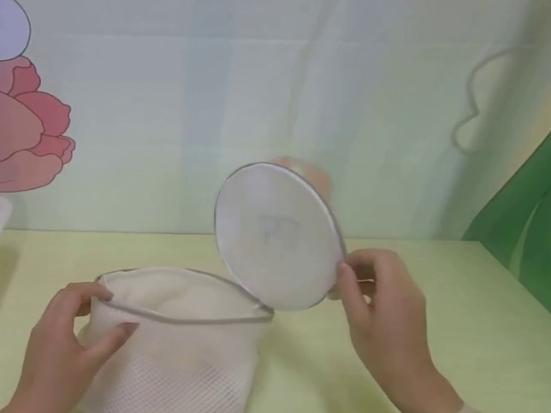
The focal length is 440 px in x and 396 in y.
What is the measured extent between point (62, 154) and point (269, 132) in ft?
0.951

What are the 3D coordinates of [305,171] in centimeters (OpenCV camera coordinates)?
(4.2, -5.7, 67.2)

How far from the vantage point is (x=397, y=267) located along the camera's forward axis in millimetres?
392

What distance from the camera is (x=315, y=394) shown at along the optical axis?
1.603ft

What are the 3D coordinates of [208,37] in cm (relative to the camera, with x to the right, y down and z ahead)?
(-8.1, -22.8, 52.2)

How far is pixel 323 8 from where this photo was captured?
537 millimetres

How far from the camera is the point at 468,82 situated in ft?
2.072

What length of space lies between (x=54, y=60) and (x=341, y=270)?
0.415m

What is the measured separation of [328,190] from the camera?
2.296ft

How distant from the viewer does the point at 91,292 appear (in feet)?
1.224

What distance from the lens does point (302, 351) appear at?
1.776 feet

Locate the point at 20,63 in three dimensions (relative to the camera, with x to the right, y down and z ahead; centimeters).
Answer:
(-30.6, -19.3, 47.9)

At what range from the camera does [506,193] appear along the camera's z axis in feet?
2.478

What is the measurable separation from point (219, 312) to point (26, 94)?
38.0cm

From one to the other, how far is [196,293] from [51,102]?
0.323 metres

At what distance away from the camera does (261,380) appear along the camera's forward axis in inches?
19.15
